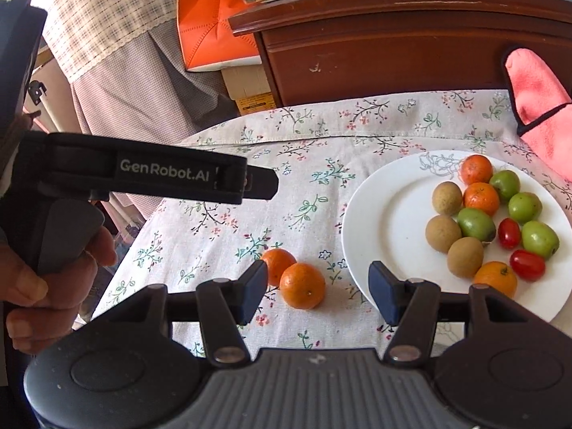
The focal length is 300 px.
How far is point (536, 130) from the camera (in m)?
0.276
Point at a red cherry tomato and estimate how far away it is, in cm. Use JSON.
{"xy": [526, 264], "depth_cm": 17.3}
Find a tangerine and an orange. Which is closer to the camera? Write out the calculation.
Tangerine: pixel (277, 259), depth ≈ 22.2 cm
Orange: pixel (301, 280), depth ≈ 19.8 cm
Compare the depths: 19.8 < 22.2
Answer: orange
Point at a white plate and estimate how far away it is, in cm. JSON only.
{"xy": [388, 213], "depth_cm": 25.5}
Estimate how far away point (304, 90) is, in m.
0.394
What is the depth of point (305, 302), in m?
0.197
